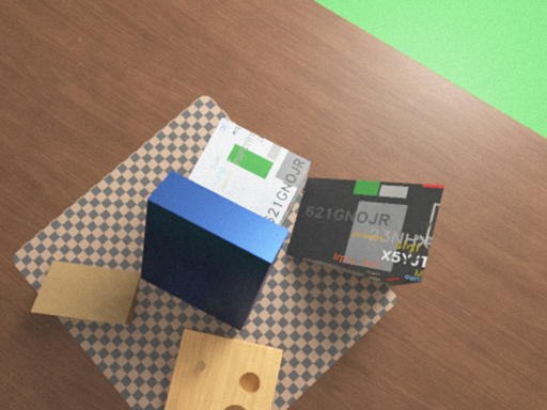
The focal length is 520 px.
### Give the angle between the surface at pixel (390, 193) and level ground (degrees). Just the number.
42

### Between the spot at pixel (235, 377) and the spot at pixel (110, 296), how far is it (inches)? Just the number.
7.5

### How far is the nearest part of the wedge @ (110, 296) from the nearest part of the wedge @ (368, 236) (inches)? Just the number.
7.6

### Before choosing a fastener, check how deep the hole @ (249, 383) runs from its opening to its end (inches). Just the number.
0.6

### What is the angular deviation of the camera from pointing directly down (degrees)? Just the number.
11

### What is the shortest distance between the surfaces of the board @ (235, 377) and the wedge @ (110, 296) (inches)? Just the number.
2.8

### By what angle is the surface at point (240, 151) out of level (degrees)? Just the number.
0

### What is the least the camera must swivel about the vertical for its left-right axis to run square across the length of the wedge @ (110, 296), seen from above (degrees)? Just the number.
82

